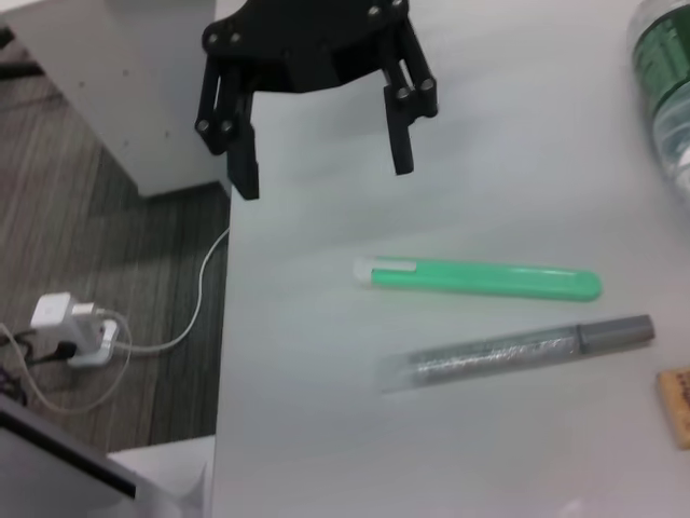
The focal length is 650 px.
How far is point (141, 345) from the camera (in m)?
1.39
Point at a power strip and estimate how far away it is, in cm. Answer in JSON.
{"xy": [66, 324], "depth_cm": 127.6}
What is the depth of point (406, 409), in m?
0.32
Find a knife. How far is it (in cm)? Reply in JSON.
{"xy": [480, 281], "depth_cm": 34.0}
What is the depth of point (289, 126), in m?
0.46
